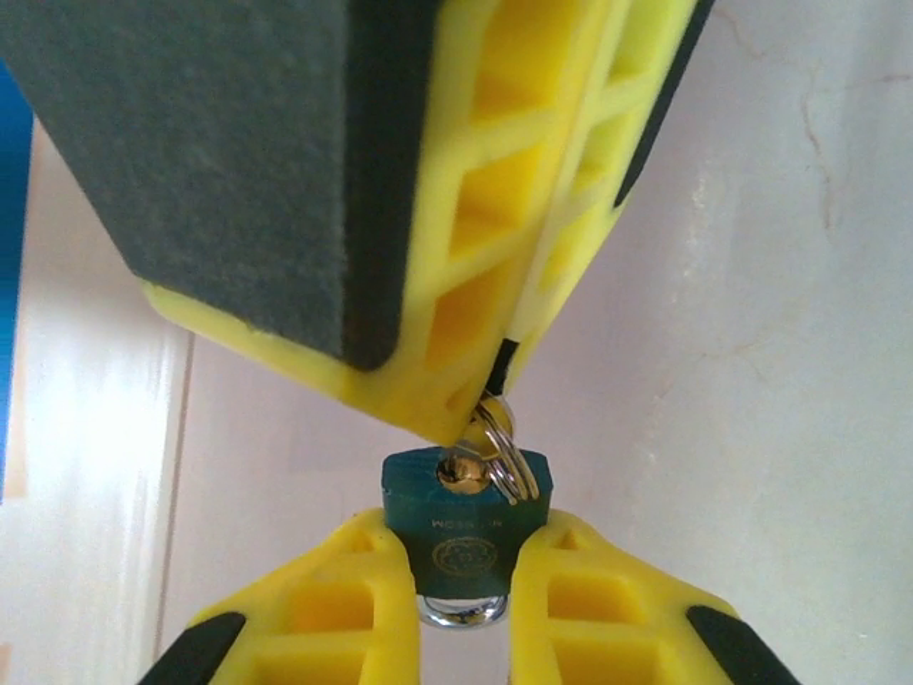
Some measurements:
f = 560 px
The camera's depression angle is 42°.
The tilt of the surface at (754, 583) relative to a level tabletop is 0°.
